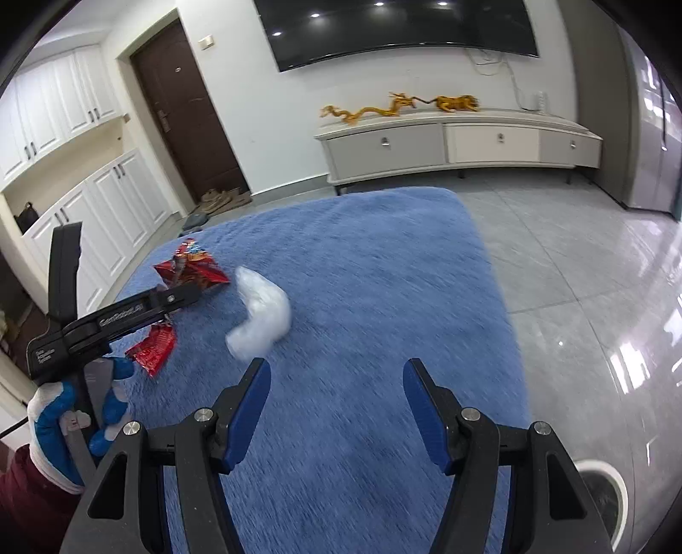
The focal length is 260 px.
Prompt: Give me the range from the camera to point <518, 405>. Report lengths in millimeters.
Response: 119 mm.

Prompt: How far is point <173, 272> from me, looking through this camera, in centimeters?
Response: 22.8 cm.

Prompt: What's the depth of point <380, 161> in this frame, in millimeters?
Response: 1192 mm.

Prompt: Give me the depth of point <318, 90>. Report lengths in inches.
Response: 45.0 in.

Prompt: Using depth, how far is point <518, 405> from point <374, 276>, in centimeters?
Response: 15.4 cm.

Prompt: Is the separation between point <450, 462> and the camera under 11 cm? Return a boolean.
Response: True

